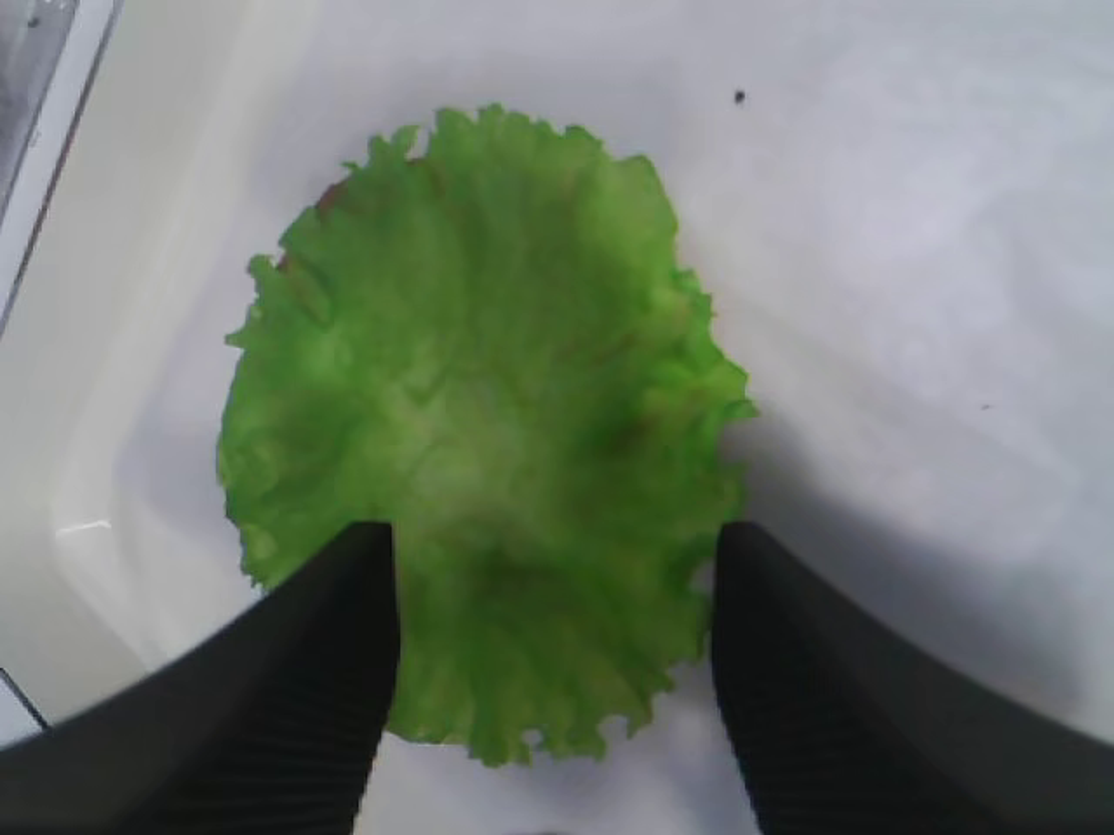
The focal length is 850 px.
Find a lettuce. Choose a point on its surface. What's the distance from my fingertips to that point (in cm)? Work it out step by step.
Where the fingertips would meet: pixel (558, 565), depth ≈ 12.2 cm
Lettuce: pixel (481, 366), depth ≈ 15.7 cm
Ahead = object depth − fingertip depth = 15.7 − 12.2 = 3.5 cm
Right of the fingertips ≈ -1.4 cm
Down from the fingertips ≈ -3.0 cm
Distance = √(ahead² + right² + down²) = √(3.5² + (-1.4)² + (-3.0)²) = 4.8 cm
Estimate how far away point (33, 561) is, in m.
0.23
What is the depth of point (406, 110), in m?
0.18
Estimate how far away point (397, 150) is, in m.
0.17
